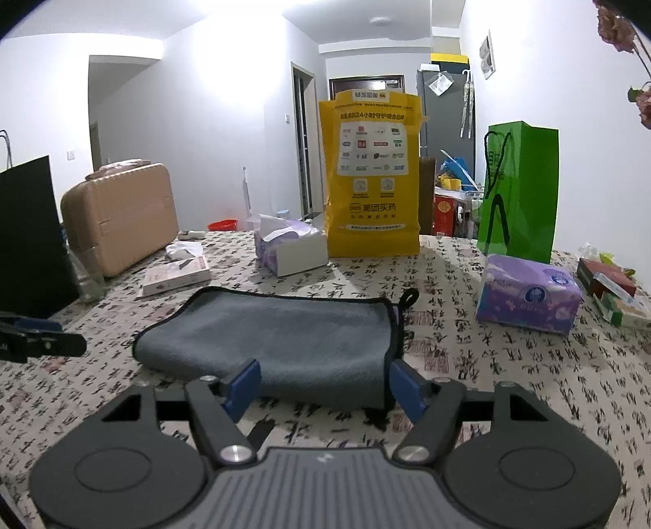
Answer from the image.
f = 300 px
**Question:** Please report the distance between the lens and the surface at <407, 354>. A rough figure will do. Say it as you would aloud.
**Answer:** thirty-one centimetres

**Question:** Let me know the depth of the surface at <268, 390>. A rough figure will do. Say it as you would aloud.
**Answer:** twenty-six centimetres

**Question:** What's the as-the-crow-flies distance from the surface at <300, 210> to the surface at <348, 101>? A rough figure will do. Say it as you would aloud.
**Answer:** three hundred thirty-two centimetres

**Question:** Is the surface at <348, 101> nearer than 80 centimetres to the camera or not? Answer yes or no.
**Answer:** yes

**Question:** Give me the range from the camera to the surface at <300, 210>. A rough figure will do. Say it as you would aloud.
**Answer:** three hundred sixty-three centimetres

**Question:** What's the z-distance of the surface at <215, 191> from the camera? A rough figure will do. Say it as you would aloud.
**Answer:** two hundred ninety-three centimetres

